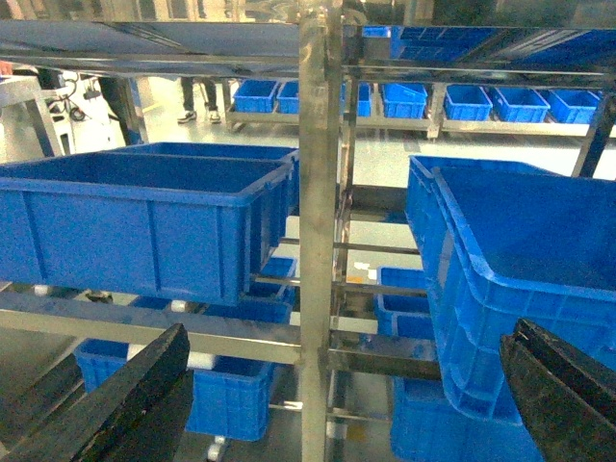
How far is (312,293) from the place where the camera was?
470 mm

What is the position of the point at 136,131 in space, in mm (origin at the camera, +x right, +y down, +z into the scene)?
(-538, -330, 1148)

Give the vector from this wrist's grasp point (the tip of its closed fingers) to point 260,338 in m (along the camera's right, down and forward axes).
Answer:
(-0.086, 0.110, 0.432)

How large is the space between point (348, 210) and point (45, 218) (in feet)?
2.595

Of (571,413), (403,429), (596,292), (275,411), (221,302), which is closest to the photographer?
(571,413)

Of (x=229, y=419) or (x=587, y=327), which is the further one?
(x=229, y=419)

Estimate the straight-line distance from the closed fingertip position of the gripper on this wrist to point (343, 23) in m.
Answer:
0.310

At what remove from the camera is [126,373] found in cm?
8.0

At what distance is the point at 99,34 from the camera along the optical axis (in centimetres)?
45.8

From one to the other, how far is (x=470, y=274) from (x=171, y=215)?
392 millimetres

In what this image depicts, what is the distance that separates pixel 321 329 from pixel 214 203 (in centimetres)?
21.8

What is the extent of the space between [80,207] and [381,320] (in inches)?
29.89

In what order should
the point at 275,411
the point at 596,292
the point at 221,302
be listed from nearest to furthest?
the point at 596,292
the point at 221,302
the point at 275,411

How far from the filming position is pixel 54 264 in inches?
23.66

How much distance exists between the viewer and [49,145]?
118.7 cm

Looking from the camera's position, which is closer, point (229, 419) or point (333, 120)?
point (333, 120)

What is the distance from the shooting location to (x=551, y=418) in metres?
0.082

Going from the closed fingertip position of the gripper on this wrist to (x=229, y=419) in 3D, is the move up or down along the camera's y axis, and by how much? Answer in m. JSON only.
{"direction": "down", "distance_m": 0.356}

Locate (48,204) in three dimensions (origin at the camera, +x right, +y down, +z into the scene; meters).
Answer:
(-0.391, -0.055, 0.561)

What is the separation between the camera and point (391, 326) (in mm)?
1023

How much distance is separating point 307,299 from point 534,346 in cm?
39.4

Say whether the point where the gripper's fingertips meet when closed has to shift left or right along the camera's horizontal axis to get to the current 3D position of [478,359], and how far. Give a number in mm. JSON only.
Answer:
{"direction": "right", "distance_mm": 149}

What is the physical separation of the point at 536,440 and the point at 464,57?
25.65 inches

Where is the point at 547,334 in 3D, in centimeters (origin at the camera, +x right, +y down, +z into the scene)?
(5.3, 2.1, 8.9)

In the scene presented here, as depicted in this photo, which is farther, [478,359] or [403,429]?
[403,429]

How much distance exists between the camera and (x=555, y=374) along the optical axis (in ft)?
0.266

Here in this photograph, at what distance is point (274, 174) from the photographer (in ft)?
2.283
